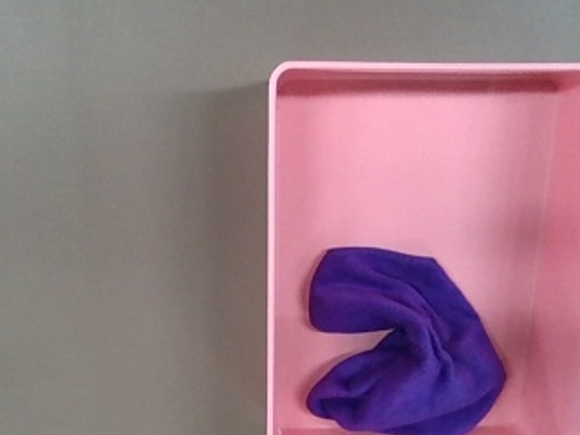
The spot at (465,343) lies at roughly 22.3 inches from the camera.
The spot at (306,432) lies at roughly 23.8 inches from the camera.
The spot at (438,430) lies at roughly 22.8 inches from the camera.
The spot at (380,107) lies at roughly 21.9 inches from the camera.
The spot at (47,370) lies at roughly 22.9 inches from the camera.
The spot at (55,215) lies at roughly 21.9 inches from the camera.
